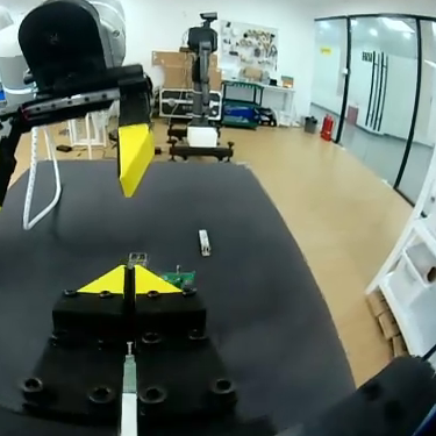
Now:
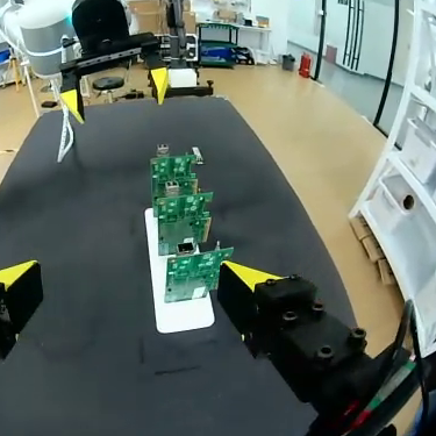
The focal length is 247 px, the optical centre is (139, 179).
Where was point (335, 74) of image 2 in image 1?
[356, 136]
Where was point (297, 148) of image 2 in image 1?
[316, 218]
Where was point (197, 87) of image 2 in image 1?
[217, 148]
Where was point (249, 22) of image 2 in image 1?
[274, 82]
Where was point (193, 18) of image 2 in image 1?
[219, 74]
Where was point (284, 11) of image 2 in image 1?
[309, 70]
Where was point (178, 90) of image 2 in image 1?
[197, 149]
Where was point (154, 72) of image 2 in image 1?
[121, 132]
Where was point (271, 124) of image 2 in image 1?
[291, 192]
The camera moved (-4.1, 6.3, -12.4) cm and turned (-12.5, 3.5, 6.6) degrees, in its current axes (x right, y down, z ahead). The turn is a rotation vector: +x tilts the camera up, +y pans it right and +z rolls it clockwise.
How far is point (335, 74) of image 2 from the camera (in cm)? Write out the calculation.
Match in image 1: (356, 136)
Lens distortion: too large to triangulate
Depth ≈ 286.5 cm
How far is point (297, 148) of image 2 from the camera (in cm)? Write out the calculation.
Match in image 1: (316, 218)
Lens distortion: too large to triangulate
Depth ≈ 177.7 cm
